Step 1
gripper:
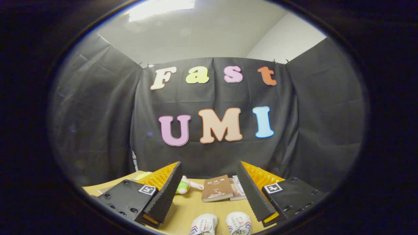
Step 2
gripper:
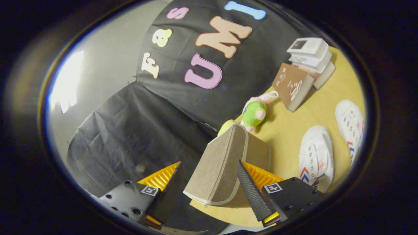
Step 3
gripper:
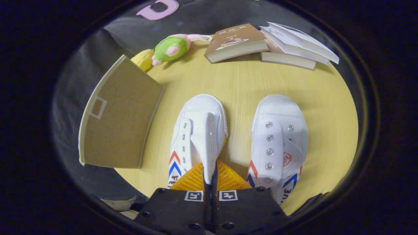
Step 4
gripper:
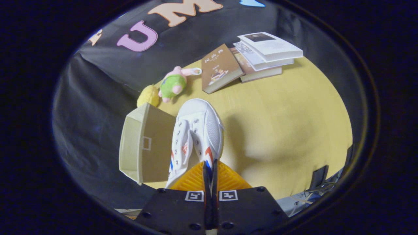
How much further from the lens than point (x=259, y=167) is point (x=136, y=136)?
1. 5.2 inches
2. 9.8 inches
1
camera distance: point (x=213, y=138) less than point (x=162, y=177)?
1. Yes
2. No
1
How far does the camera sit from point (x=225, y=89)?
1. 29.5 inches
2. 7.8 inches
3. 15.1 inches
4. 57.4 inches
3
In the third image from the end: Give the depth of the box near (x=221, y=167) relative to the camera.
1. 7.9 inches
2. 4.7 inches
1
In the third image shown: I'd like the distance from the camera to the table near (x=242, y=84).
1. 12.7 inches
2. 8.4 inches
2
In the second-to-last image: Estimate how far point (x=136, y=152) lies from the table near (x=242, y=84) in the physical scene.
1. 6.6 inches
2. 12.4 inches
2
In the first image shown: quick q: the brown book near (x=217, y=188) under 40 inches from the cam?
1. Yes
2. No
1
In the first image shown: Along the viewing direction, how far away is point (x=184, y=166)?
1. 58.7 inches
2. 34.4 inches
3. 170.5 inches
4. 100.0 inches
2
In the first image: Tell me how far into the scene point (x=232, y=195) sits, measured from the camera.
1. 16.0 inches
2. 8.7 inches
1
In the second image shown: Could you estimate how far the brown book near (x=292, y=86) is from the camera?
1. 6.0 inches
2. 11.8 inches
2
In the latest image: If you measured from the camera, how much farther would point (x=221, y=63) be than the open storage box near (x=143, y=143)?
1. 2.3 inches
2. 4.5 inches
2
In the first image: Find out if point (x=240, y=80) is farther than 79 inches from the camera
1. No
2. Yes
1
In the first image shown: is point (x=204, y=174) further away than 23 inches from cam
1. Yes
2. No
1
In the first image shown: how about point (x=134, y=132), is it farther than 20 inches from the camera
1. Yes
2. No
1
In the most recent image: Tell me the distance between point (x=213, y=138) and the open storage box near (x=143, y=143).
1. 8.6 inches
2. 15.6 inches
1
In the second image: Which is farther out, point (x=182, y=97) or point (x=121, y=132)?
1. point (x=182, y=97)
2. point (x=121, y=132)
1
